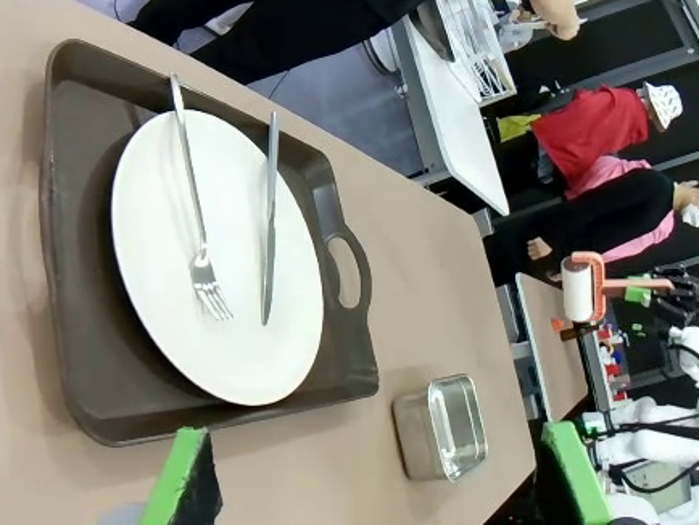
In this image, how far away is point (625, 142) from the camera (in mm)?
2571

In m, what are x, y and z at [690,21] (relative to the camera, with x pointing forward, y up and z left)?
(3.741, 1.894, -2.622)

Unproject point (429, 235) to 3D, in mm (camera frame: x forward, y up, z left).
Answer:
(998, 46, -137)

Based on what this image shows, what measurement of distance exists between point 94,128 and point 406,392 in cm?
50.8

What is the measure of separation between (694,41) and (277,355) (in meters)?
4.562

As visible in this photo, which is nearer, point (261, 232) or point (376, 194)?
point (261, 232)

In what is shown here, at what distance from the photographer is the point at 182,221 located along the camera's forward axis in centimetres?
45.3

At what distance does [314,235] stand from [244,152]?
0.141 meters

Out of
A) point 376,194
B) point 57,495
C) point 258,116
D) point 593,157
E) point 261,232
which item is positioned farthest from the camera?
point 593,157

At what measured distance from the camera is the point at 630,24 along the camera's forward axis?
401.3 centimetres

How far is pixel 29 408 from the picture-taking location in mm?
303

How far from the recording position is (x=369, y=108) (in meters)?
3.122

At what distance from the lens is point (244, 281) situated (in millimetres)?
504

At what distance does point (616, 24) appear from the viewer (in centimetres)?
406.8

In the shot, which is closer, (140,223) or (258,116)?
(140,223)

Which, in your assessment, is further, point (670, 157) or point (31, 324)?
point (670, 157)

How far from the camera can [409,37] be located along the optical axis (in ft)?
4.635

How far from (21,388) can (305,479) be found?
285mm

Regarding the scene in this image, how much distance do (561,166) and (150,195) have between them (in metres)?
2.548

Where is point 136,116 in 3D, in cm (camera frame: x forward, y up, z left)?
(45.6, 12.2, 17.8)

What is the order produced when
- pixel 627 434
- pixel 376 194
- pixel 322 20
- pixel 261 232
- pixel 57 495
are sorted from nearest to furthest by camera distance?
1. pixel 57 495
2. pixel 261 232
3. pixel 376 194
4. pixel 322 20
5. pixel 627 434

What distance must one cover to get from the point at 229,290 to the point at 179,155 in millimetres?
120

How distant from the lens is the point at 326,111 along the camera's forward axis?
2.633 metres
